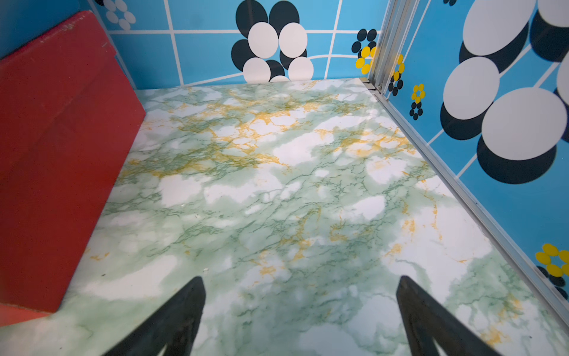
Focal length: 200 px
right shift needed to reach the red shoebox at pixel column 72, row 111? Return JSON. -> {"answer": false}
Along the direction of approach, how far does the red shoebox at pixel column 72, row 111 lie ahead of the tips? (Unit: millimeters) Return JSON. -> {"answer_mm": 110}
